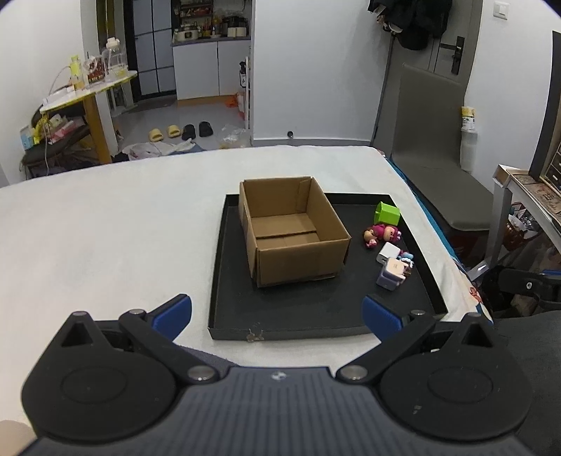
Input: What's the depth to the point at 339,204 in mm? Leave out the unit.
Output: 614
Input: How far does the camera sit from the point at 135,101 in mm? Leave out the unit.
Output: 2608
Input: Give me the range from the camera to the point at 112,290. In mm, please. Leave out the unit.
Output: 409
Input: Of the two, the point at 87,112 and the point at 183,417, which one is farther back?
Output: point at 87,112
Input: Tell me the distance from the camera to the point at 303,341. In mm, please. Leave out the unit.
Output: 373
Input: distance from camera to the point at 430,40 in mm? Leave out the unit.
Output: 907
